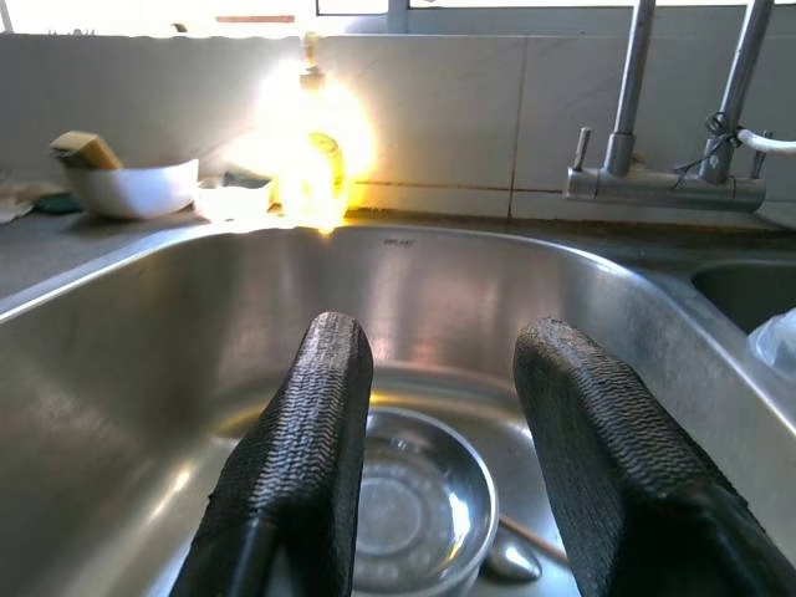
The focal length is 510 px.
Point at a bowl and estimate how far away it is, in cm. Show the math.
Pixel: (131, 193)
Edge pixels: (131, 169), (135, 218)
Apparent size = √((135 − 131)² + (218 − 169)²) = 49 px
Physical size ≈ 5.3 cm
Distance from the camera = focal length × physical size ÷ apparent size = 510 × 5.3 ÷ 49 = 55.2 cm
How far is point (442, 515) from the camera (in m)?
0.375
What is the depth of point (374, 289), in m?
0.564
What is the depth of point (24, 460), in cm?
31.9
